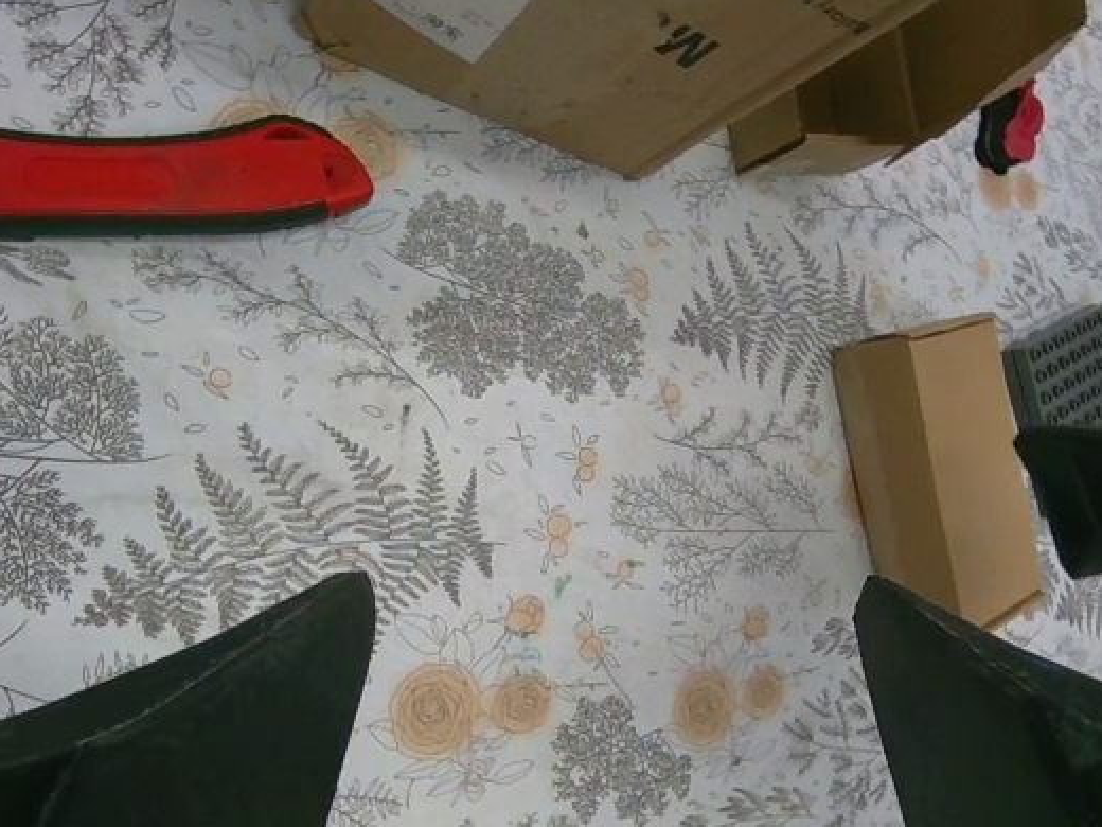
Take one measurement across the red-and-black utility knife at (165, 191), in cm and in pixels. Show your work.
True size: about 3.2 cm
Endpoints: (163, 136), (168, 231)
Size in pixels = sqrt((168 - 163)^2 + (231 - 136)^2) = 95 px
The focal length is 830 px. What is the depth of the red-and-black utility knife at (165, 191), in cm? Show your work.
Depth = focal length * true size / size in pixels = 830 * 3.2 / 95 = 28.0 cm
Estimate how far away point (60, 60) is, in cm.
28.8
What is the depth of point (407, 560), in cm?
35.1
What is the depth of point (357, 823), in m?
0.336
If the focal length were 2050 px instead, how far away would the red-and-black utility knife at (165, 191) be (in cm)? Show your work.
Depth = focal length * true size / size in pixels = 2050 * 3.2 / 95 = 69.1 cm
